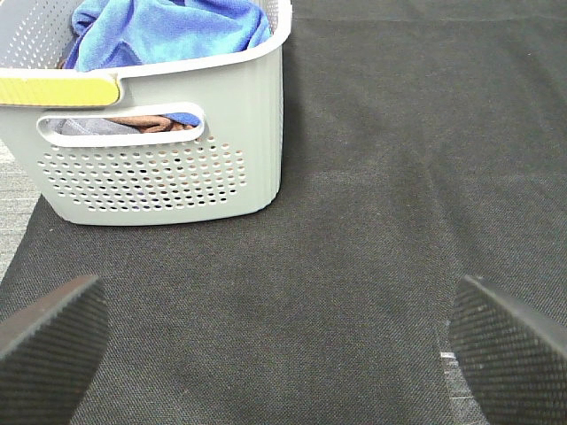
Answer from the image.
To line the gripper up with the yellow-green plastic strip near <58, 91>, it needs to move 0.14 m to the left.
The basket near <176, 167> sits 0.27 m from the gripper's fingertips.
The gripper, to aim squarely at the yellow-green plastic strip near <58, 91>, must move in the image up.
